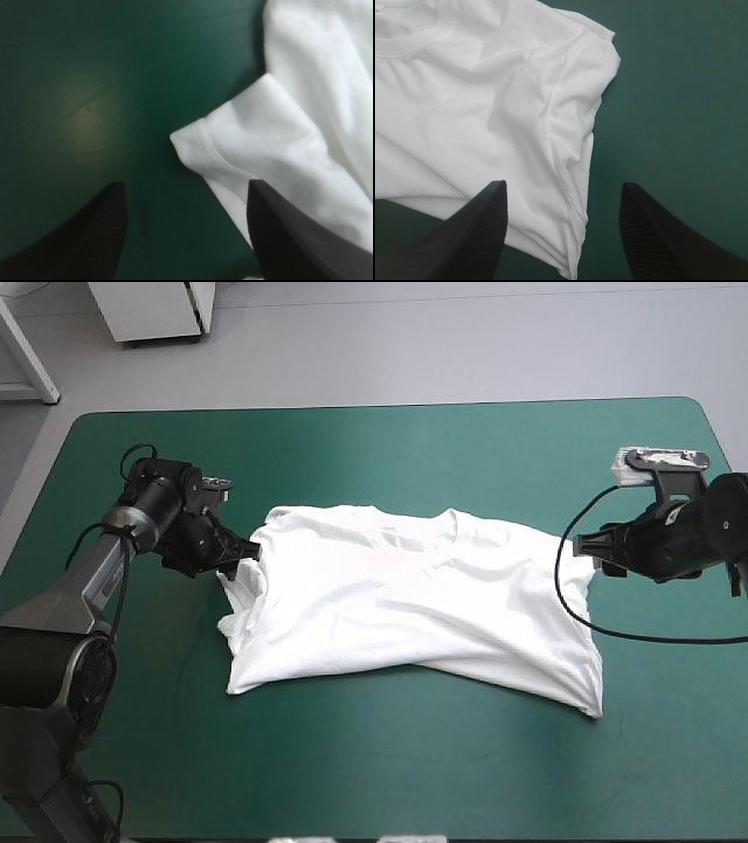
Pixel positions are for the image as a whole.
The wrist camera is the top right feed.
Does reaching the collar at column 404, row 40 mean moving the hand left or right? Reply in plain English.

To center on the collar at column 404, row 40, the arm must translate left.

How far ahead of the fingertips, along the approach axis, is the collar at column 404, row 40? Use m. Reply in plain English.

For the fingertips to be even with the collar at column 404, row 40, the arm must advance 0.244 m.

